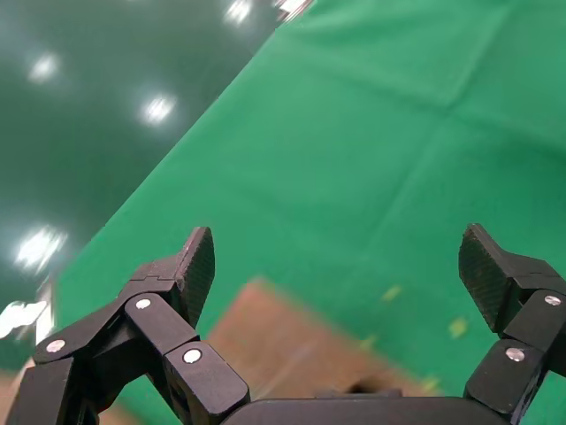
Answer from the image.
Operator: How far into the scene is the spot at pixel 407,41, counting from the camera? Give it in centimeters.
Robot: 59.0 centimetres
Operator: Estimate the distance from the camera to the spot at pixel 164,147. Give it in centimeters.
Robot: 56.0 centimetres
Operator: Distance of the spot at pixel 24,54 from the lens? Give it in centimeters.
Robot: 66.5 centimetres
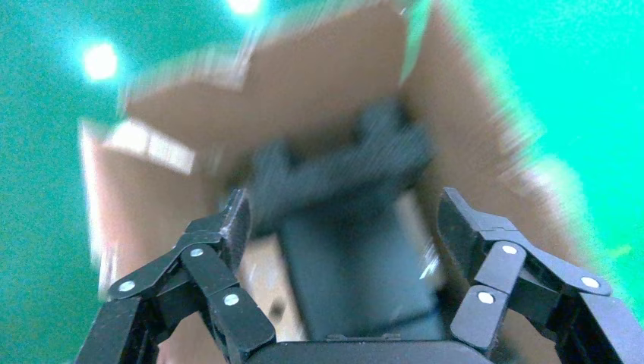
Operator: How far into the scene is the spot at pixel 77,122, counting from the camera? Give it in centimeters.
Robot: 41.3 centimetres
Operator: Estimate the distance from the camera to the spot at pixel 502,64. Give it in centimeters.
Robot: 33.6 centimetres
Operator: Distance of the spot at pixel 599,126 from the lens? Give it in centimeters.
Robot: 32.2 centimetres
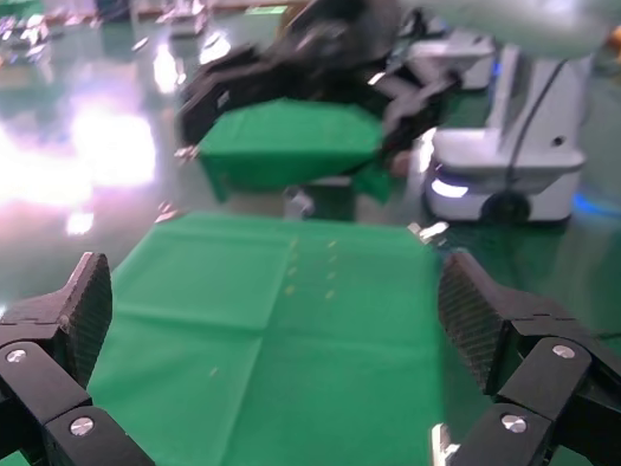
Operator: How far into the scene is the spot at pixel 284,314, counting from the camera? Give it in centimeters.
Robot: 85.1 centimetres
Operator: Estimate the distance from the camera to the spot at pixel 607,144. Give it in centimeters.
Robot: 299.1 centimetres
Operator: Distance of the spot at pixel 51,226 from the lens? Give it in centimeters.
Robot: 222.7 centimetres
